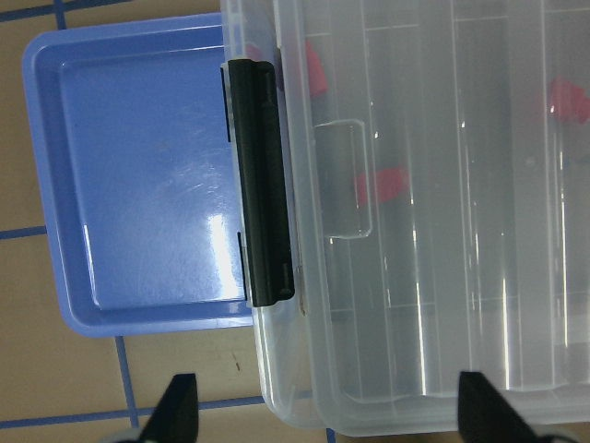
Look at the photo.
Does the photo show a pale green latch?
No.
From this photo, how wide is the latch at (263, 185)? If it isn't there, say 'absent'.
1.3 inches.
